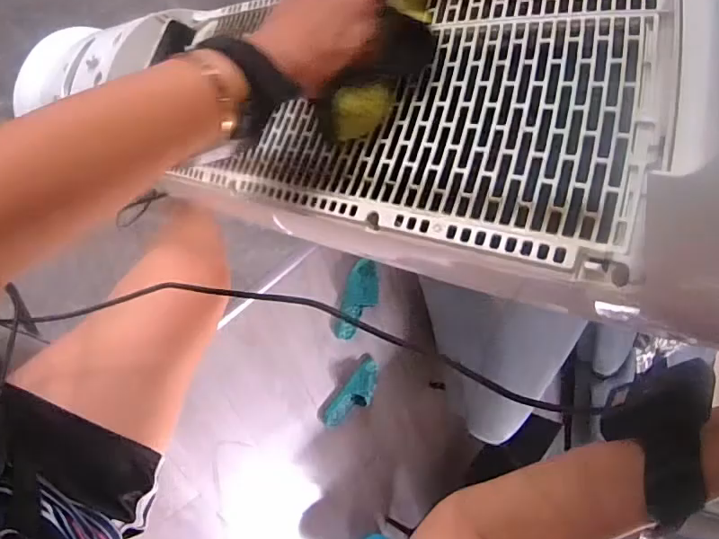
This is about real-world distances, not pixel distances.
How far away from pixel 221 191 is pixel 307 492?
4.470 ft

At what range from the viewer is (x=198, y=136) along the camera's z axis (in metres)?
0.27

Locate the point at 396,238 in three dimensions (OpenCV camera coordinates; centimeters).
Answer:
(2.2, -1.8, 32.6)

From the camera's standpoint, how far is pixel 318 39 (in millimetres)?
305

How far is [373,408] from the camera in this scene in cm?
165.4

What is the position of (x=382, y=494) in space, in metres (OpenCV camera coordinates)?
(0.117, 0.785, 1.822)

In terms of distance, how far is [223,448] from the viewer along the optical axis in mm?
1306

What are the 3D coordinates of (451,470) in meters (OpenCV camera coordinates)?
(0.388, 0.793, 2.059)

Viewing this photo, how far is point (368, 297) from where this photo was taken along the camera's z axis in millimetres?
1480

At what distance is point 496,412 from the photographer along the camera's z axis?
1617mm

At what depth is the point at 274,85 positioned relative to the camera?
293mm

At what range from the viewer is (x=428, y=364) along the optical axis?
5.765 feet

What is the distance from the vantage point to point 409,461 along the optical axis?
6.096ft

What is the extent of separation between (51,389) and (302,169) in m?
0.30
